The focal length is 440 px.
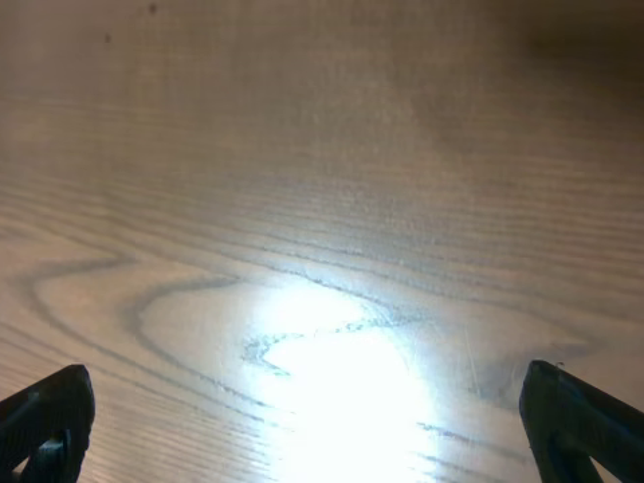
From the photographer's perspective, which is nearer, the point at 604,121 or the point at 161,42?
the point at 604,121

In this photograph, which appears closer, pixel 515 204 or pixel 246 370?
pixel 515 204

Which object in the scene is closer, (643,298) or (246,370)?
(643,298)

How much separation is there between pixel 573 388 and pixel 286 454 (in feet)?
0.78

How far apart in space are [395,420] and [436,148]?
0.516 ft

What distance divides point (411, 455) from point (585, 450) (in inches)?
8.00

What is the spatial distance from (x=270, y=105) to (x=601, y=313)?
209 mm

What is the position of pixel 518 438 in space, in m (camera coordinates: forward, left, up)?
(0.240, -0.106, -0.107)

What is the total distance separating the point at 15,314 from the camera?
0.33 meters

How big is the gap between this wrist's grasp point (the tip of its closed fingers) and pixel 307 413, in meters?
0.19

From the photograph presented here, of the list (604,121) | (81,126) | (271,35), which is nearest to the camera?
(604,121)

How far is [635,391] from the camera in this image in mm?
222

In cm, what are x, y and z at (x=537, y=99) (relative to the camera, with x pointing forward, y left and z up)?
(21.8, -10.6, 7.0)

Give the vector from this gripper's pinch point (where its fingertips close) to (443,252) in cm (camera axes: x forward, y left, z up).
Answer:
(14.4, -7.0, 2.8)

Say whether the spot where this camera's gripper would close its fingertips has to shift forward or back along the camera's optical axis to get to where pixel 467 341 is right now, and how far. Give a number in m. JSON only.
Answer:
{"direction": "forward", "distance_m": 0.146}

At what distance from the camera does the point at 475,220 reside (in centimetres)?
23.3

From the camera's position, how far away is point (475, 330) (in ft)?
0.78

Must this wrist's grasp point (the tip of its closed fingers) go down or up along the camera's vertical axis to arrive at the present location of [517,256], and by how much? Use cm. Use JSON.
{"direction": "up", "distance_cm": 2.6}

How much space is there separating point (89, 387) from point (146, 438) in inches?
9.92

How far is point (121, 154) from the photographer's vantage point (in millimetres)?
286

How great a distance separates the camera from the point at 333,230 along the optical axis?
9.99 inches

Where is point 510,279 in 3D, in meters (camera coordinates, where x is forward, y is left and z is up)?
(0.232, -0.098, -0.020)

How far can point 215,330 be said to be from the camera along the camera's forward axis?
0.927 feet

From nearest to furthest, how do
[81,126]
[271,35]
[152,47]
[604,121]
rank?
[604,121], [271,35], [152,47], [81,126]

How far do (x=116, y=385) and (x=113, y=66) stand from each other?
0.22m

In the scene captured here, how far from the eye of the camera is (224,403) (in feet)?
0.94

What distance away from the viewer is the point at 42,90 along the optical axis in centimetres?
29.8
